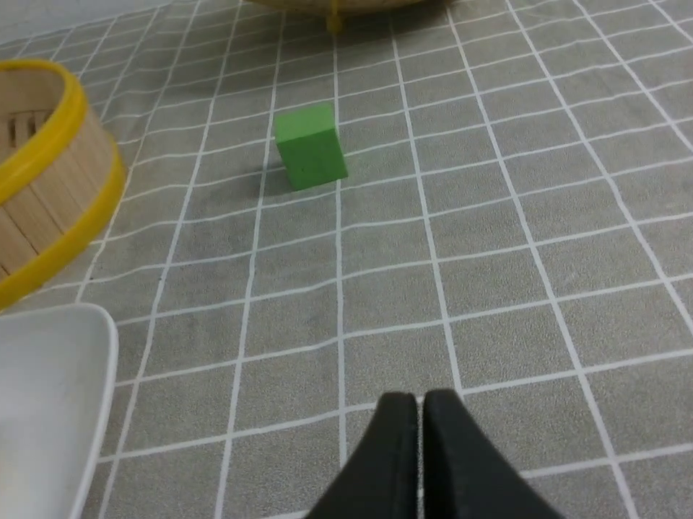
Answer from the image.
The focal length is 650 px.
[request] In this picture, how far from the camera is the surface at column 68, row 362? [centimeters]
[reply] 31.6 centimeters
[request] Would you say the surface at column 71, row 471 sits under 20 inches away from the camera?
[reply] yes
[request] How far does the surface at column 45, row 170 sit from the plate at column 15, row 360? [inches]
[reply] 4.5 inches
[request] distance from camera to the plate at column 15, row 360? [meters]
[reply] 0.323 meters
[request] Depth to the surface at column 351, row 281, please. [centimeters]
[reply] 32.9 centimeters
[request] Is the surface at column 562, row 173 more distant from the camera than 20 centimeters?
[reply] yes
